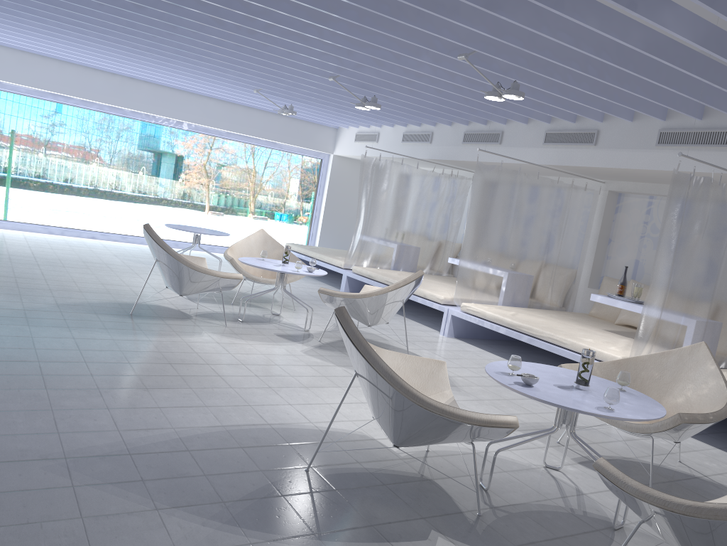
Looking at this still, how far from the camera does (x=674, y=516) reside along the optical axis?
190cm

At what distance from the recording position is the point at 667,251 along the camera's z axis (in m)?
4.72

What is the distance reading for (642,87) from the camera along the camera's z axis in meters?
5.07

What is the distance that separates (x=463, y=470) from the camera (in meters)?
3.13

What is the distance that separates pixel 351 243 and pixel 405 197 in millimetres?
993

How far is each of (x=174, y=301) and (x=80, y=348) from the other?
1.99m

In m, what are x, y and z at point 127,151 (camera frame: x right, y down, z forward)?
(-4.16, -2.14, 11.08)

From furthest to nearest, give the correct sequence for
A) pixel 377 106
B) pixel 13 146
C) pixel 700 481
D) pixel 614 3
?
pixel 13 146, pixel 377 106, pixel 700 481, pixel 614 3

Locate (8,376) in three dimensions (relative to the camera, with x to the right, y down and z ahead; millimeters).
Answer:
(-1866, 543, 3312)

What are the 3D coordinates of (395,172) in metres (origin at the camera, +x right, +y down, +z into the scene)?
(0.43, -1.37, 8.60)

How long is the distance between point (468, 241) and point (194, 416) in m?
4.07

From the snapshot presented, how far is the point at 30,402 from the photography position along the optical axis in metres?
3.03

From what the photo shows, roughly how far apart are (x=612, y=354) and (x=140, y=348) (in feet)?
11.6

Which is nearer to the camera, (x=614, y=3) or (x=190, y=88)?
(x=614, y=3)

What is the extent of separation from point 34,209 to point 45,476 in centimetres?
938

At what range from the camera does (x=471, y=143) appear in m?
8.08

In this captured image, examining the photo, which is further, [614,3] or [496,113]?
[496,113]

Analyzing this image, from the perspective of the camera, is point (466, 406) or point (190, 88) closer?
point (466, 406)

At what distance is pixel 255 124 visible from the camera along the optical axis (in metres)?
10.4

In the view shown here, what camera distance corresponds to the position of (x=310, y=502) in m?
2.52

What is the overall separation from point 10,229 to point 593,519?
8.76 meters

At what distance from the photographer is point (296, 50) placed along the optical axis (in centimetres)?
571

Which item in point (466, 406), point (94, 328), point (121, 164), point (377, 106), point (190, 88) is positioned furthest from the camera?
point (121, 164)
